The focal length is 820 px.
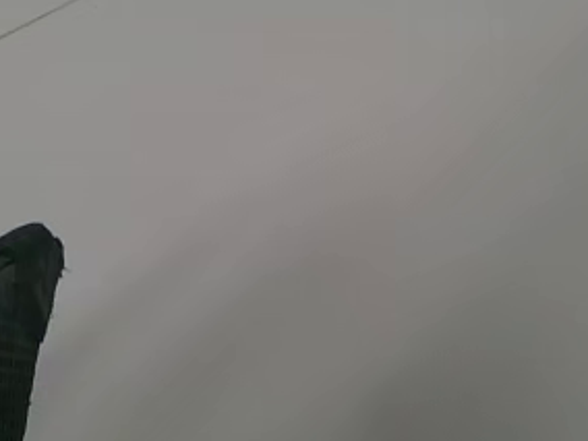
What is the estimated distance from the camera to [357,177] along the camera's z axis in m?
0.190

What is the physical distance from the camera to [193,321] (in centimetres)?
16.9

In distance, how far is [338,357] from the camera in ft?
0.537

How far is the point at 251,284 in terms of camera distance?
0.175 m

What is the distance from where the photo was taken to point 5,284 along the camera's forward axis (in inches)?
3.36
